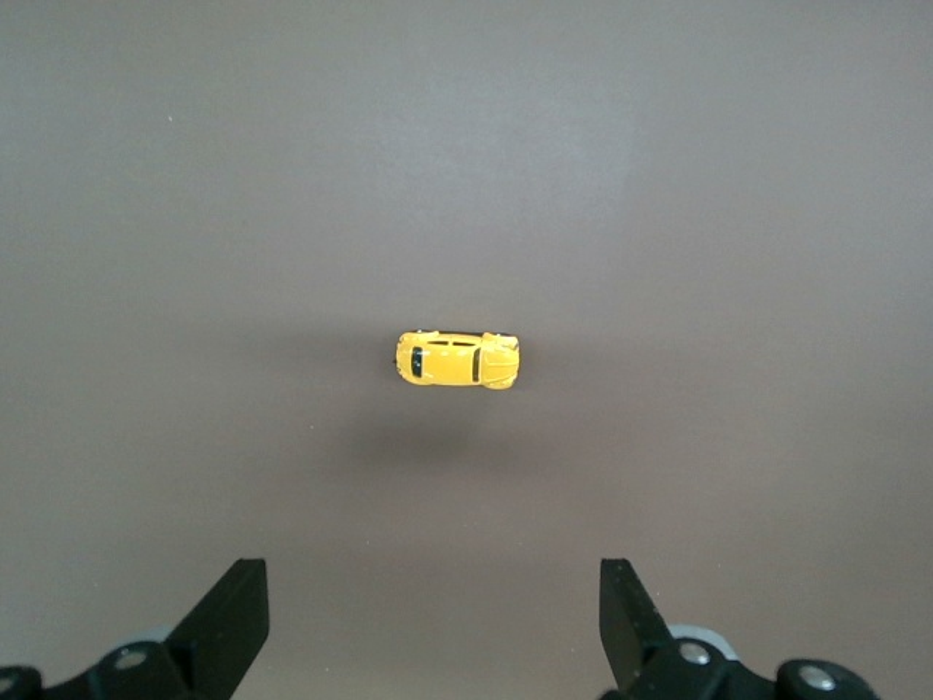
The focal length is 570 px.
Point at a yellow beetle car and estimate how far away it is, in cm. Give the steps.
Location: (442, 358)
Endpoints: (395, 356), (518, 361)
Size in pixels = √((518 − 395)² + (361 − 356)²) = 123 px
Actual size ≈ 10.0 cm
Depth = focal length × actual size / size in pixels = 570 × 10.0 / 123 = 46.3 cm
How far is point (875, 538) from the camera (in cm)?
54.0
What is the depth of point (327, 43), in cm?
43.5
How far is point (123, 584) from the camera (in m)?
0.553
